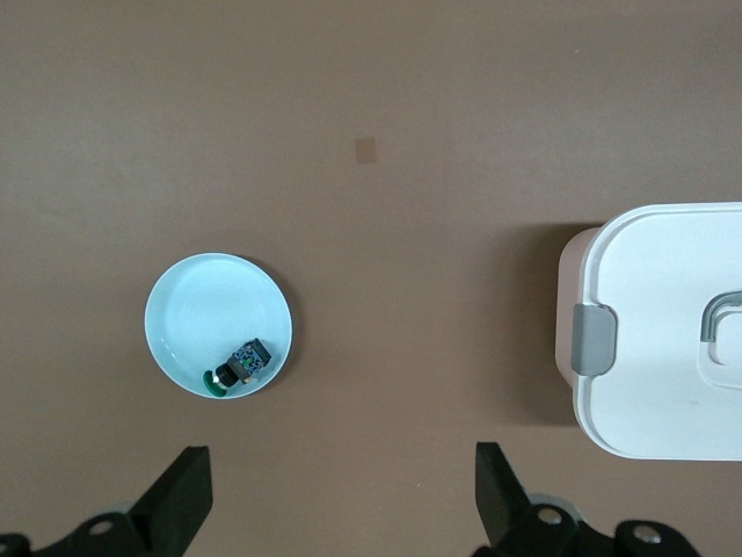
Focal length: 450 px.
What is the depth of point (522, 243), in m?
0.539
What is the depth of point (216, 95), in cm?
53.2
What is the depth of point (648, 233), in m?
0.387
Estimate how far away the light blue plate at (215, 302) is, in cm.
57.0
